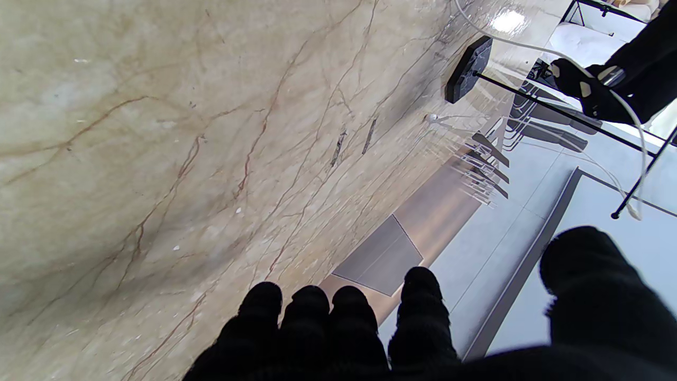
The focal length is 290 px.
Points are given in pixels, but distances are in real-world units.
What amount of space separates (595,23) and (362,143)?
4838 mm

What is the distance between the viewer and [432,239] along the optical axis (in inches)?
26.48

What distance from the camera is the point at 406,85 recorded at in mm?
316

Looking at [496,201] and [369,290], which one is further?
[496,201]

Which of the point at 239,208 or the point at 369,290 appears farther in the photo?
the point at 369,290

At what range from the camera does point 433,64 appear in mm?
335

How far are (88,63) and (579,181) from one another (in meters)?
1.149

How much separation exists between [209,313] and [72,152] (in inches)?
8.74

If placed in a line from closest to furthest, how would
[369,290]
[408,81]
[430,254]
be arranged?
[408,81] → [369,290] → [430,254]

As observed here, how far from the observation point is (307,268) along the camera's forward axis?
43.6 centimetres

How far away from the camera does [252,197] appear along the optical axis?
0.233 m

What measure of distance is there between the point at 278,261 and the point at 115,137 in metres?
0.240

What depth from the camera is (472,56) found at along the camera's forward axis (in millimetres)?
382

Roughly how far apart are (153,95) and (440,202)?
2.325 ft

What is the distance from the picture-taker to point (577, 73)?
255 millimetres

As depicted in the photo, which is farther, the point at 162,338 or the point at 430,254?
the point at 430,254

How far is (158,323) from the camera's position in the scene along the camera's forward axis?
239 mm

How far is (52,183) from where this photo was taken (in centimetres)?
12.3

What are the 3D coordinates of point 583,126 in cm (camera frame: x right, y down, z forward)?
(86.6, -22.8, 101.1)

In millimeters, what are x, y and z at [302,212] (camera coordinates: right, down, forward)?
(-39, 24, 312)

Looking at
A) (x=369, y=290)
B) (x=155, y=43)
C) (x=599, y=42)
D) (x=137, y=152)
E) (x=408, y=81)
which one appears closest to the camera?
(x=155, y=43)

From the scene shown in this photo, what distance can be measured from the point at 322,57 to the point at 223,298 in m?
0.251

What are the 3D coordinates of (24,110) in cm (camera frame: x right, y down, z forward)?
(-11.4, -2.9, 10.3)
